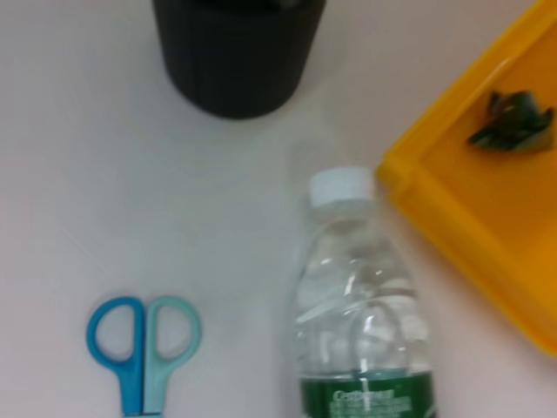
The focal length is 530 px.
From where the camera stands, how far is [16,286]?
0.852 feet

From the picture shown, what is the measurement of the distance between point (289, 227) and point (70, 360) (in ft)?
0.41

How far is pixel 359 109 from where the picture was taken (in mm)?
307

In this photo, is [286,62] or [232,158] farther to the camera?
[232,158]

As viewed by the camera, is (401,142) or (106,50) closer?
(401,142)

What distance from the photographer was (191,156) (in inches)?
11.29

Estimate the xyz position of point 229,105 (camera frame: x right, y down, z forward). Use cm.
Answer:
(-2.9, -5.4, 27.4)

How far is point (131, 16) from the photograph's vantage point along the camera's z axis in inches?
11.87

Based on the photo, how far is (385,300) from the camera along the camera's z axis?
9.55 inches

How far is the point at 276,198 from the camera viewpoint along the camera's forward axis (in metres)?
0.29

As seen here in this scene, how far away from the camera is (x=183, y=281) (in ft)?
0.89

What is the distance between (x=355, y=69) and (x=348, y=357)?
0.17 metres

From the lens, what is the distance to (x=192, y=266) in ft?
0.90

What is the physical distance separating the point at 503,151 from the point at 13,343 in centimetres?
28.0

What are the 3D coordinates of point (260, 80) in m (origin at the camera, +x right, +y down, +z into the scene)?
(-0.011, -0.061, 0.250)

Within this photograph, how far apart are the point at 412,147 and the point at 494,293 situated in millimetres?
87
